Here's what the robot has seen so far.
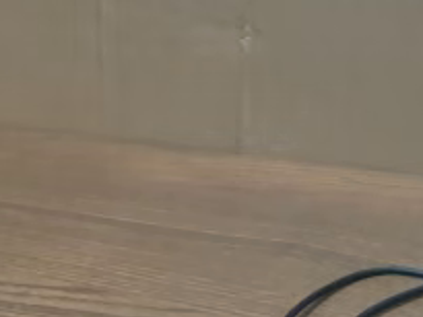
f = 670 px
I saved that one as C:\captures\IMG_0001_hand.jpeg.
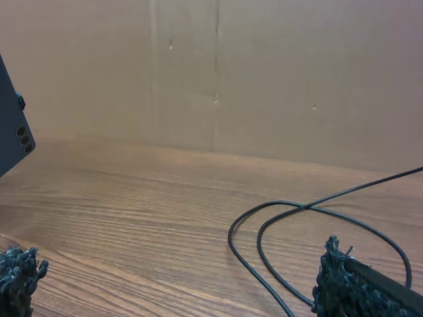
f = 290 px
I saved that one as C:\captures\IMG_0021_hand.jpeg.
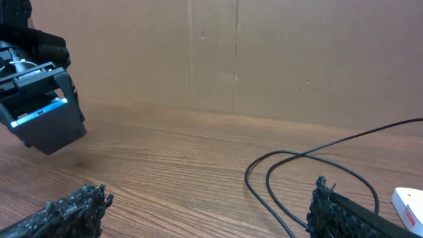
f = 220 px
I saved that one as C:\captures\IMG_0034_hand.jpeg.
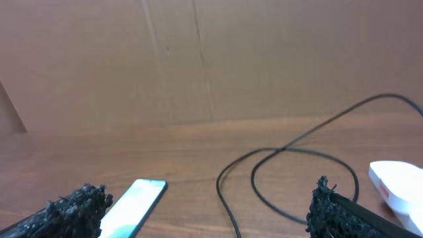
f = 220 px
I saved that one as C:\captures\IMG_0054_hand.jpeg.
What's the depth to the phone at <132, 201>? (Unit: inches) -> 15.1 inches
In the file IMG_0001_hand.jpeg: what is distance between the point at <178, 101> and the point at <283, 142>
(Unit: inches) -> 4.4 inches
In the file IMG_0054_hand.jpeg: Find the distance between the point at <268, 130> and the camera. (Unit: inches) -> 21.9 inches
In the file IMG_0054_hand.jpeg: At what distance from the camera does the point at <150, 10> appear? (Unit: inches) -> 23.0 inches
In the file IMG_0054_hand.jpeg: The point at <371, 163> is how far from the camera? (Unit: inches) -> 13.5 inches
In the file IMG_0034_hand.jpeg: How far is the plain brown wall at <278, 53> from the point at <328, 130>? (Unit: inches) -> 9.3 inches
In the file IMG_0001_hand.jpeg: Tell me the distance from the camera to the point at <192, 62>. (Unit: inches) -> 25.6 inches
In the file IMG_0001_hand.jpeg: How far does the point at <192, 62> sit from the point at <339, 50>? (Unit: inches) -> 5.5 inches
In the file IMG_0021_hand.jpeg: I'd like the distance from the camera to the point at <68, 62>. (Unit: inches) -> 26.8 inches
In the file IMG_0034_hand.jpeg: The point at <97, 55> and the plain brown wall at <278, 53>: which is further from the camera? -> the point at <97, 55>
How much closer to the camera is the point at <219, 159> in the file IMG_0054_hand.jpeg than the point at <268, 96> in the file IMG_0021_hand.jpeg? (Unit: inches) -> 4.8 inches
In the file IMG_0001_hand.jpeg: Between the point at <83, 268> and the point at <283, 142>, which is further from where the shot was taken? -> the point at <283, 142>
